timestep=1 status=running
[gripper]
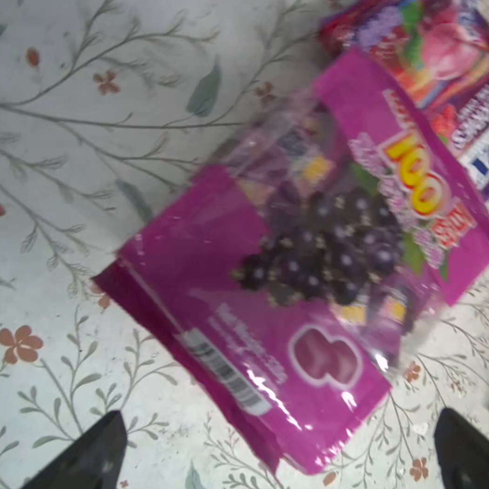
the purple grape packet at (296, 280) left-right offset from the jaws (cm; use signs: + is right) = 0.9
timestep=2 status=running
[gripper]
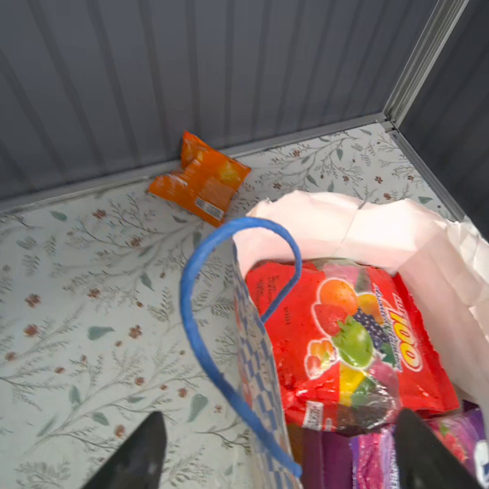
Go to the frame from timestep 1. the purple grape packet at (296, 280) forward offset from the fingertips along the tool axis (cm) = 5.5
